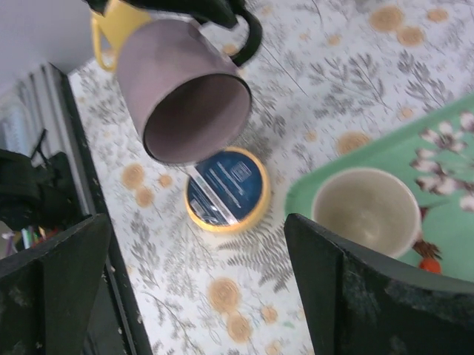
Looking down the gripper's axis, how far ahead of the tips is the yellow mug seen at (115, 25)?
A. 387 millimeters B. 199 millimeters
A.
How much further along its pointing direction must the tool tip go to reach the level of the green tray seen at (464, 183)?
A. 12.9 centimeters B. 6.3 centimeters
A.
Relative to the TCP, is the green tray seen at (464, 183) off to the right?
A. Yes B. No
A.
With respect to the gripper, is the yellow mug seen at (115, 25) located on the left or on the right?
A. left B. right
A.
